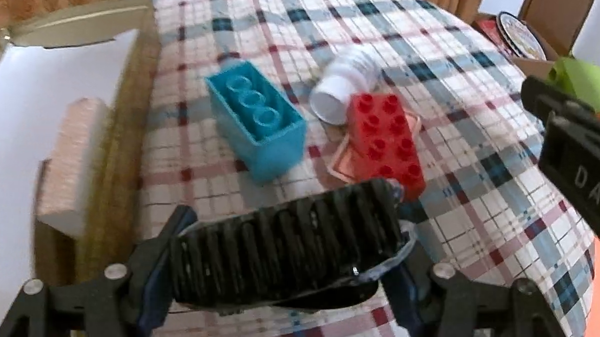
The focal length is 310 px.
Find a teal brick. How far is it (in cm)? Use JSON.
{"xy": [259, 126], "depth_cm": 15.8}
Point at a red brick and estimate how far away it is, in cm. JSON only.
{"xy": [383, 141], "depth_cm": 15.1}
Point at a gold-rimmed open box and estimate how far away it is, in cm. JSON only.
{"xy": [114, 141], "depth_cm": 14.4}
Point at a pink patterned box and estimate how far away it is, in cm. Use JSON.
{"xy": [71, 161], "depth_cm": 12.6}
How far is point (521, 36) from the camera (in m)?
0.779
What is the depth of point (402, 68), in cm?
24.7
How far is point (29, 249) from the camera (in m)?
0.129
